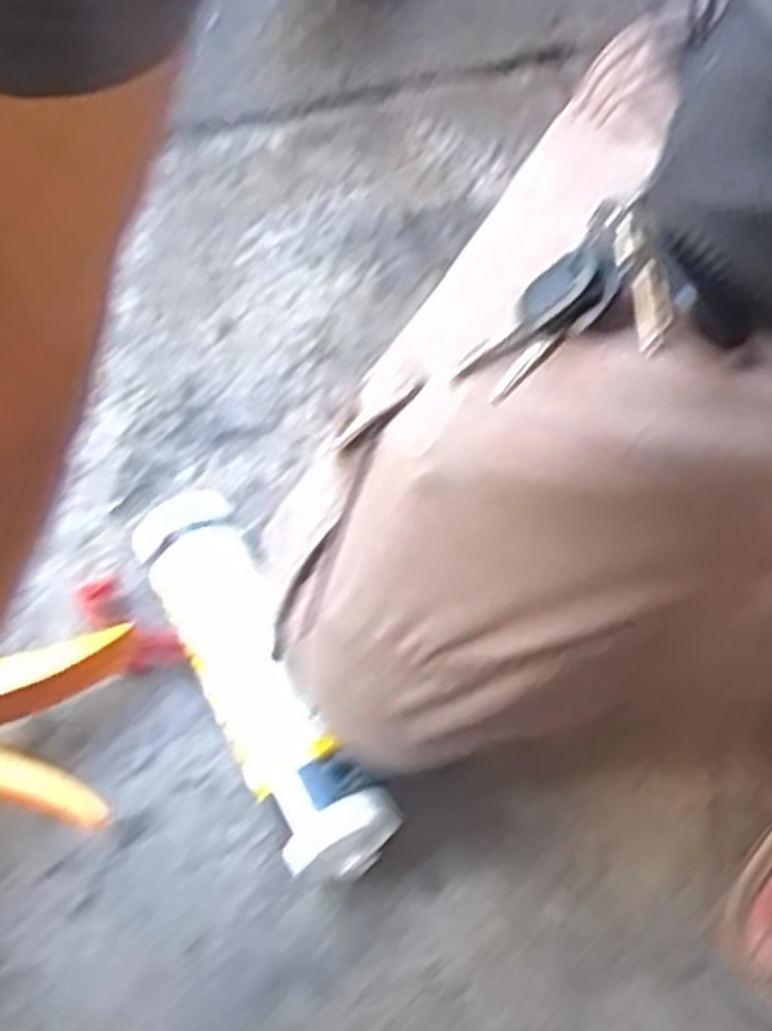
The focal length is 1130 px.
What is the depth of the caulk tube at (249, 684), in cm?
59.2
